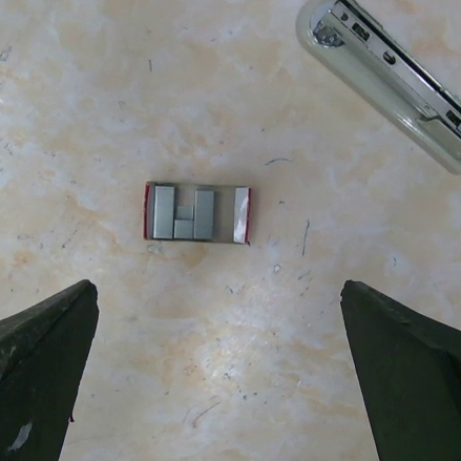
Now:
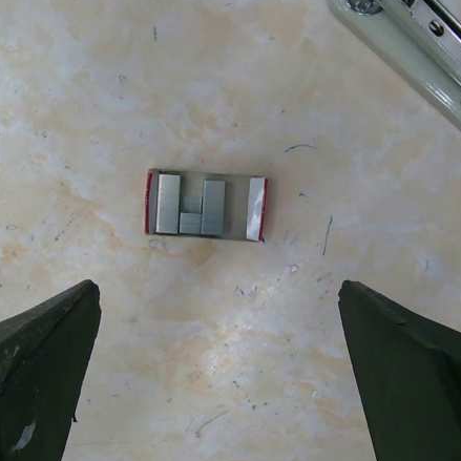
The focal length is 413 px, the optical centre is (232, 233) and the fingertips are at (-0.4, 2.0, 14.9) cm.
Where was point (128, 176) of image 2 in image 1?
[128, 188]
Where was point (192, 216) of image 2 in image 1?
[185, 223]
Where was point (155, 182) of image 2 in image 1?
[152, 193]
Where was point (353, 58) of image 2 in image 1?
[322, 83]
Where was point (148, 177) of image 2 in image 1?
[146, 189]
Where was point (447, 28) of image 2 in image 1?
[399, 58]
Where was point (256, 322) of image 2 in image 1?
[245, 318]
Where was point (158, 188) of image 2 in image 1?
[154, 198]
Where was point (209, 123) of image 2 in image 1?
[198, 141]
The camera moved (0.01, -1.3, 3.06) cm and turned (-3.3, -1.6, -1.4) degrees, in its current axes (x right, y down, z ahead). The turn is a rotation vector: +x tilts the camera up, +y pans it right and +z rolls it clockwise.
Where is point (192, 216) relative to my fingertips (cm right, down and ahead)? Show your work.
Same point in image 1: (185, 223)
Lens distortion: small
Without the rotation = (185, 223) rotated by (3.3, 1.6, 1.4) degrees = (197, 198)
Disparity in y = 198 − 216 = -18 px
Pixels from centre = 198 − 233 = -35 px
Depth = (focal length × move down − pixels from centre × move ahead) ÷ disparity = (413 × (-1.3) − (-35) × 3.06) ÷ (-18) = (-536.9 − (-107.1)) ÷ (-18) = -429.8 ÷ (-18) = 23.9 cm
Right of the camera = (x − centre x) × depth ÷ focal length = (192 − 232) × 23.9 ÷ 413 = -2.3 cm
Down from the camera = (y − centre y) × depth ÷ focal length = (216 − 233) × 23.9 ÷ 413 = -1.0 cm
From the fingertips = (right, down, depth) − fingertips = (-2.3, -1.0, 23.9) − (-0.4, 2.0, 14.9) = (-1.9, -3.0, 9.0) cm
Would the fingertips close on that exact spot? no
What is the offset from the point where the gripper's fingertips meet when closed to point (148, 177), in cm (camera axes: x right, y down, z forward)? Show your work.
Same point in image 1: (146, 189)
Lens distortion: small
Without the rotation = (146, 189) rotated by (3.3, 1.6, 1.4) degrees = (159, 163)
Disparity in y = 163 − 177 = -14 px
Pixels from centre = 163 − 233 = -70 px
Depth = (focal length × move down − pixels from centre × move ahead) ÷ disparity = (413 × (-1.3) − (-70) × 3.06) ÷ (-14) = (-536.9 − (-214.2)) ÷ (-14) = -322.7 ÷ (-14) = 23.1 cm
Right of the camera = (x − centre x) × depth ÷ focal length = (148 − 232) × 23.1 ÷ 413 = -4.7 cm
Down from the camera = (y − centre y) × depth ÷ focal length = (177 − 233) × 23.1 ÷ 413 = -3.1 cm
From the fingertips = (right, down, depth) − fingertips = (-4.7, -3.1, 23.1) − (-0.4, 2.0, 14.9) = (-4.3, -5.1, 8.2) cm
Would the fingertips close on that exact spot? no
